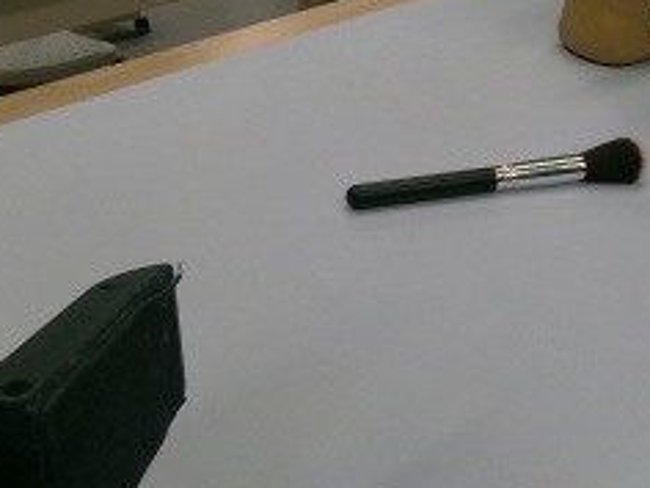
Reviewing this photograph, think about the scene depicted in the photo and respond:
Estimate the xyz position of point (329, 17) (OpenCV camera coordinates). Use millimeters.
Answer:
(5, -204, 545)

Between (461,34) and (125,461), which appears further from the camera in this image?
(461,34)

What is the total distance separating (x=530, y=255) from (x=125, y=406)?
21.5cm

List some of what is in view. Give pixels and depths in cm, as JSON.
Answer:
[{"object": "brush", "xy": [499, 177], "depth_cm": 29.0}]

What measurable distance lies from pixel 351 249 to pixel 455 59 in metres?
0.210

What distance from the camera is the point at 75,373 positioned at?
0.226ft

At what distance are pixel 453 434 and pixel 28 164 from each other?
0.288m

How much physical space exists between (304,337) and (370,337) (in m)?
0.026

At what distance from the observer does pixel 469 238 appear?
0.892 feet

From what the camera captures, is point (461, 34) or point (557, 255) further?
point (461, 34)

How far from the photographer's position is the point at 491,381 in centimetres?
21.2

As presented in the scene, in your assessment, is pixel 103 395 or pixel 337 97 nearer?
pixel 103 395

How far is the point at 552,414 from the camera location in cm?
19.9

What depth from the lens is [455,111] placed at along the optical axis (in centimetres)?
36.2

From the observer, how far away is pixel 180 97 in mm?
404

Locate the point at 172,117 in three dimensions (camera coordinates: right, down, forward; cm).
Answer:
(-9.5, -7.9, 38.5)

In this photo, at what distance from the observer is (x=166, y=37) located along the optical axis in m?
2.087

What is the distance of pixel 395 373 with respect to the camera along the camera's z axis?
0.219 m
